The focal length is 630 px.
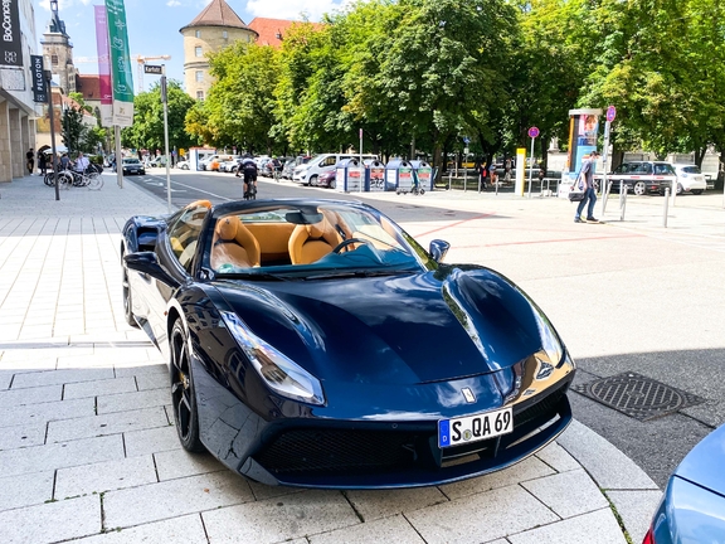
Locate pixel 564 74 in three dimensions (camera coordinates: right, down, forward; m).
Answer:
(11.60, -11.31, 35.67)

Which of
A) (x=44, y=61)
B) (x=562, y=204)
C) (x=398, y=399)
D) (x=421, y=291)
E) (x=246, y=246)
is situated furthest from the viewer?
(x=44, y=61)

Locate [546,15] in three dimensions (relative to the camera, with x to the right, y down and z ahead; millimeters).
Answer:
(11378, -15803, 38361)

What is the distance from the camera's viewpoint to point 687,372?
4.68 m

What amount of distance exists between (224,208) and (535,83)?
35.9 metres

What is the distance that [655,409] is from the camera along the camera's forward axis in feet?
13.0

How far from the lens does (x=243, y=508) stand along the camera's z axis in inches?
110

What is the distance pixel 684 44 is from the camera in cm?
3380

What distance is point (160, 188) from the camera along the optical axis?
33520mm

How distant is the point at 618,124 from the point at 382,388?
34227 millimetres

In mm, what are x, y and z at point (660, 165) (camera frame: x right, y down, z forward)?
(14636, -5229, 30436)

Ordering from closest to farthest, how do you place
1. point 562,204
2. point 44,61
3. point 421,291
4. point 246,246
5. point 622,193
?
point 421,291 → point 246,246 → point 622,193 → point 562,204 → point 44,61

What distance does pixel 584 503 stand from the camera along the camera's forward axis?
113 inches

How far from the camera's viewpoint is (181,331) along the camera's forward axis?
3303 millimetres

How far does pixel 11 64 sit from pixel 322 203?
2637 cm

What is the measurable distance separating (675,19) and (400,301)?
36.0 m

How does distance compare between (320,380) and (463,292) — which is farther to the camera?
(463,292)

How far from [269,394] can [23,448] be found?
5.75ft

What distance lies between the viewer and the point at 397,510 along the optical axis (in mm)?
2774

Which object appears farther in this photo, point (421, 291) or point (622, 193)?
point (622, 193)

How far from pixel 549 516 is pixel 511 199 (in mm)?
25250

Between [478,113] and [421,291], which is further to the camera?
[478,113]

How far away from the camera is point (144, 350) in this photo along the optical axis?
203 inches
